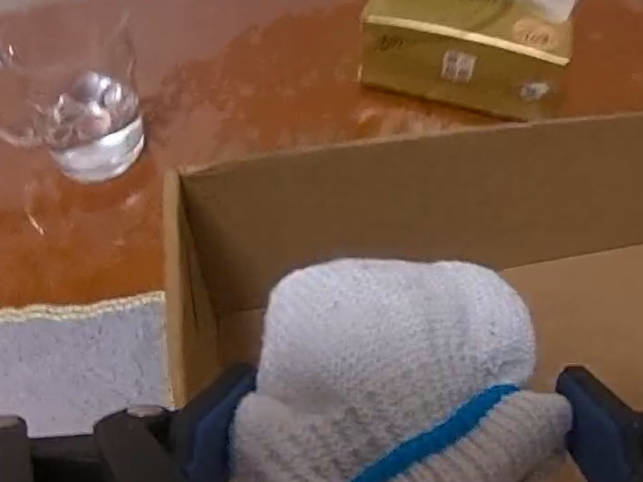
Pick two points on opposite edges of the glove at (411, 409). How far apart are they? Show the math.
True size ≈ 6.5 cm
Endpoints: (237, 407), (571, 412)
Size in pixels = sqrt((571 - 237)^2 + (412 - 407)^2) = 334 px
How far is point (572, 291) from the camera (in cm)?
34.4
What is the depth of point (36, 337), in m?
0.30
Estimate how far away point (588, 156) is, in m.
0.29
